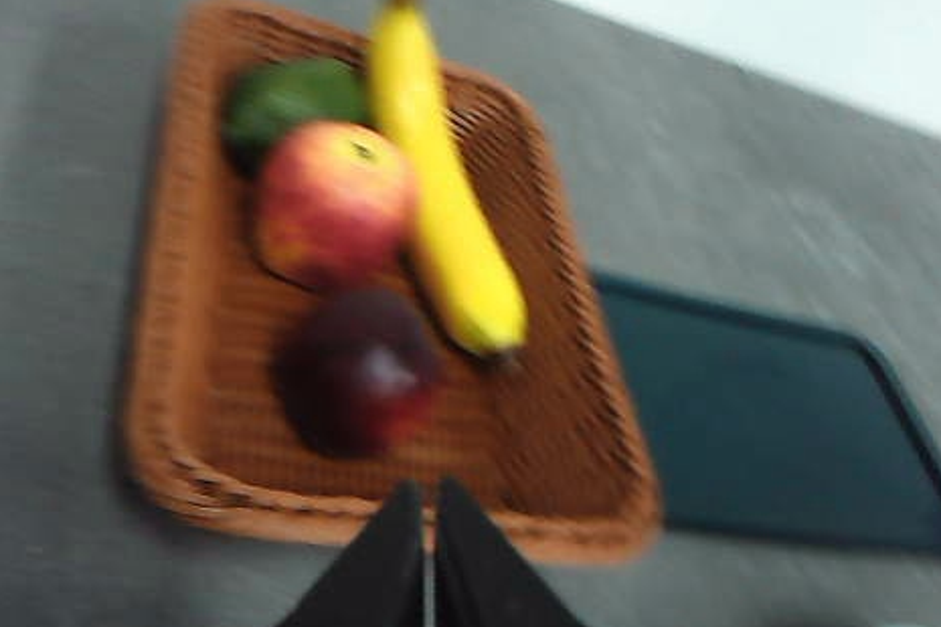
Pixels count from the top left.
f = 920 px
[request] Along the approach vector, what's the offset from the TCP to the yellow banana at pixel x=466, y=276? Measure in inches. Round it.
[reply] 11 in
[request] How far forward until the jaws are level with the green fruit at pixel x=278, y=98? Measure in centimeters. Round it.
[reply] 32 cm
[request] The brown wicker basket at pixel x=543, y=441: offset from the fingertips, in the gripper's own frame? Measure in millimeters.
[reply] 47 mm to the right, 126 mm down, 234 mm forward
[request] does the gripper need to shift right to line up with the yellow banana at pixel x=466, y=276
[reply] yes
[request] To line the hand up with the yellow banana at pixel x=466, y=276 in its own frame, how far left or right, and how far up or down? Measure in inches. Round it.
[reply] 1 in to the right, 3 in down
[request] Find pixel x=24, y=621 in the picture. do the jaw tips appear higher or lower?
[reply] higher
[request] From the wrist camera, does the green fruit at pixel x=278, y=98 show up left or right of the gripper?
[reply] left
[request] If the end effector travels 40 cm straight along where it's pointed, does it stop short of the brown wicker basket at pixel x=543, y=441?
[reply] no
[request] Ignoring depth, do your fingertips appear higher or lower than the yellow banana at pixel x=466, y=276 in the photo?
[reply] lower
